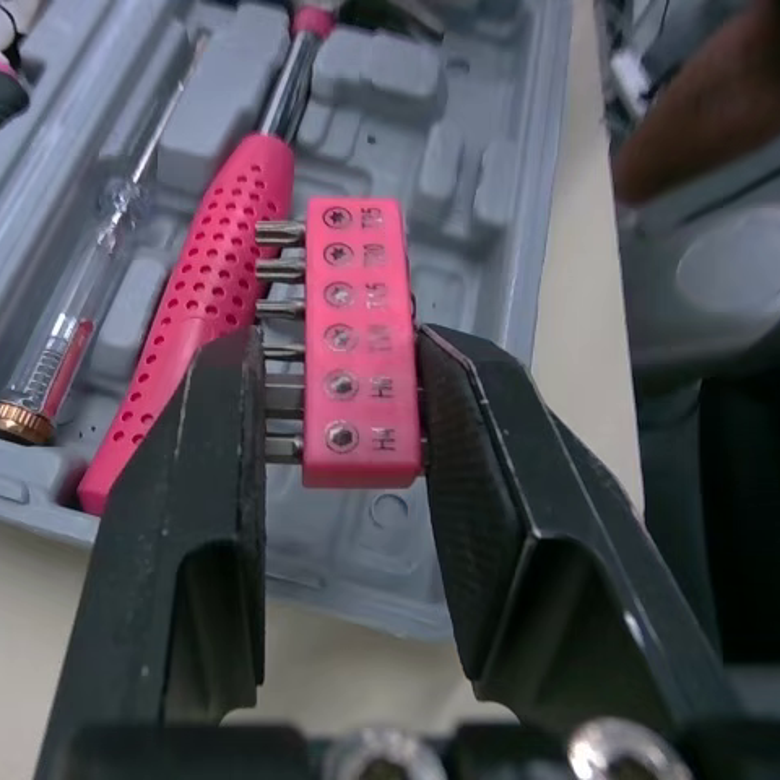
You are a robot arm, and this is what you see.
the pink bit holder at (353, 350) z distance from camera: 9.5 centimetres
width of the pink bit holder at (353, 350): 1.6 centimetres
